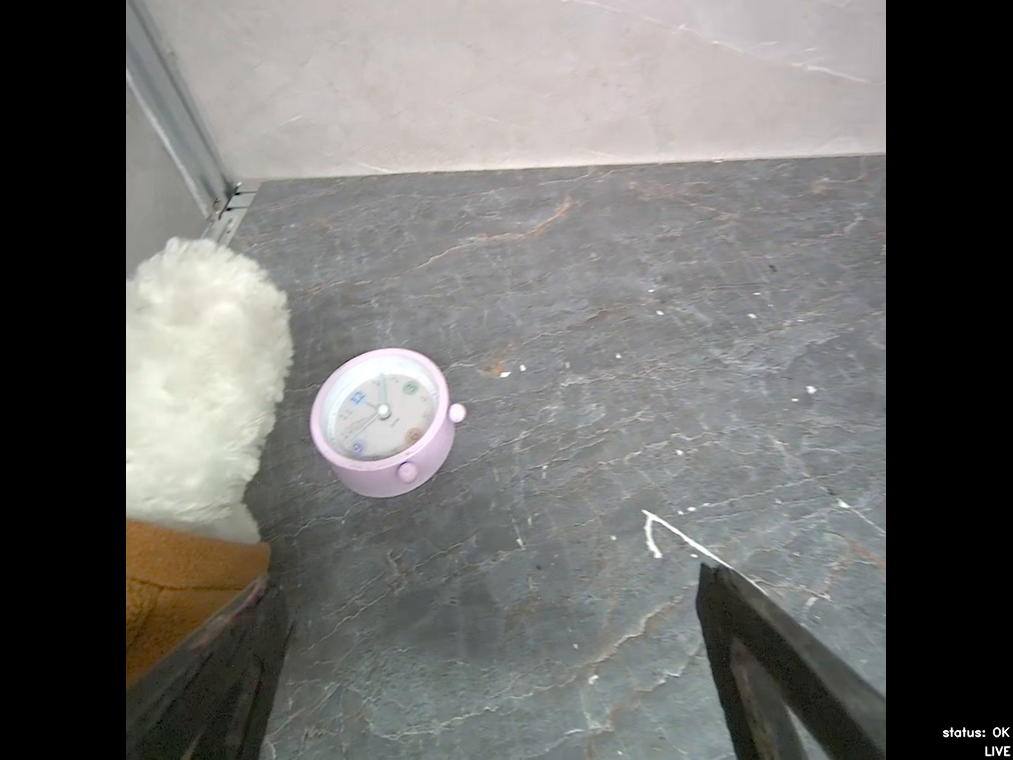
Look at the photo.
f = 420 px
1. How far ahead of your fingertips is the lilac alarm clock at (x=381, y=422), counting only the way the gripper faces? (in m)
0.162 metres.
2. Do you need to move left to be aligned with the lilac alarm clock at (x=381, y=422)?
yep
